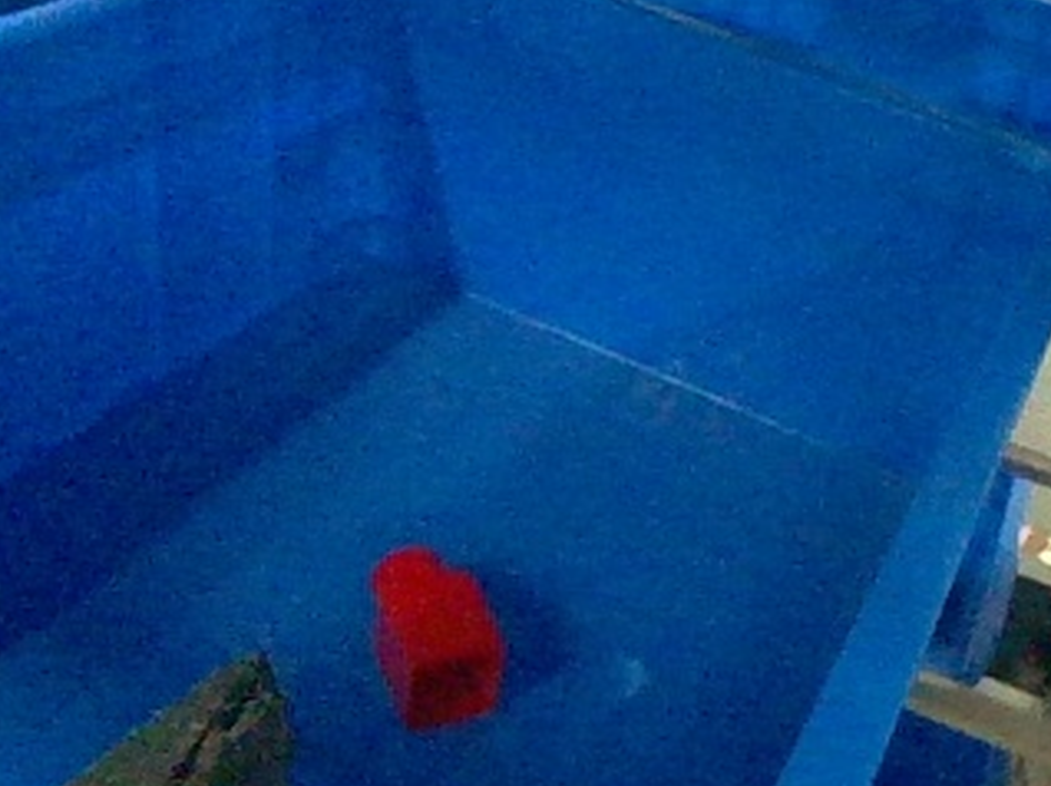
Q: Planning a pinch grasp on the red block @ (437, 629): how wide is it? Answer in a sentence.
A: The red block @ (437, 629) is approximately 3.9 cm in width.
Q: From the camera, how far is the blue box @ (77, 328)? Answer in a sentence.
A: The blue box @ (77, 328) appears at a camera distance of 47.1 cm.
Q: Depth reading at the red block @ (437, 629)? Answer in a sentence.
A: The red block @ (437, 629) sits 42.2 cm from the camera.
